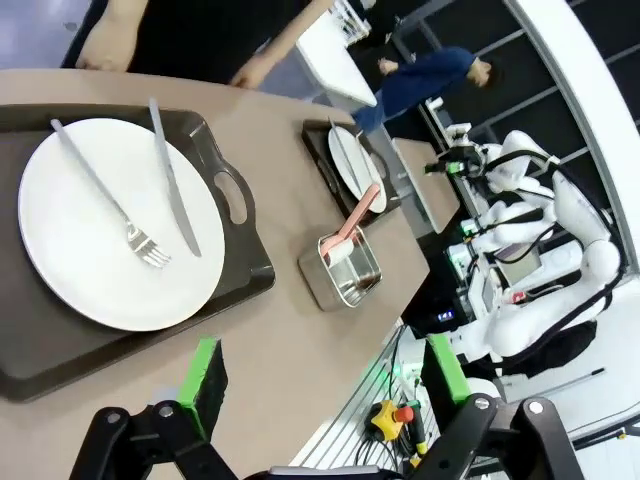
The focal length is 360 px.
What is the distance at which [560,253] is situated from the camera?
3.46 metres

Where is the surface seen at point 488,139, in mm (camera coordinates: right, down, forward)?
(2019, -1268, 3881)

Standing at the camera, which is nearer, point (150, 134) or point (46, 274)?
point (46, 274)

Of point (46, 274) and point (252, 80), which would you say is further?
point (252, 80)

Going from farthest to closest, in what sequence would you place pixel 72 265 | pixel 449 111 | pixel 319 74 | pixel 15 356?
pixel 449 111 → pixel 319 74 → pixel 72 265 → pixel 15 356

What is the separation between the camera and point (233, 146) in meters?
0.59

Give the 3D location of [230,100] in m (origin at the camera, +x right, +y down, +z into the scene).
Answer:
(-0.167, -0.274, 0.633)

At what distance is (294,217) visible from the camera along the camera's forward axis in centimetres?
65.0

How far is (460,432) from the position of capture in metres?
0.08

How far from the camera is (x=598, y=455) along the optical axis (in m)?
1.72

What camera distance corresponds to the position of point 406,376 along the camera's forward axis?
101.1cm

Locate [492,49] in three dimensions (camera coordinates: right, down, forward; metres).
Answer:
(2.028, -2.297, 3.474)

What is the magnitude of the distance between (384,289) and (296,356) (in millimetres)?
375

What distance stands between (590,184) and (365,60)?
324.9 centimetres

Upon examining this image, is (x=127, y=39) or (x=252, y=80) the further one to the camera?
(x=252, y=80)

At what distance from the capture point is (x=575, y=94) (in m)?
3.04

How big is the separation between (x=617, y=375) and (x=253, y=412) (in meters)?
3.26

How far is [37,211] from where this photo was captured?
10.52 inches

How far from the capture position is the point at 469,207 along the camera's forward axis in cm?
345.5

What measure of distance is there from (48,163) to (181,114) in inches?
8.73

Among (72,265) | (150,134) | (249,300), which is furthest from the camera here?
(249,300)

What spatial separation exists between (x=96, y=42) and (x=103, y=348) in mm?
449

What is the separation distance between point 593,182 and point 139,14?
4.51m
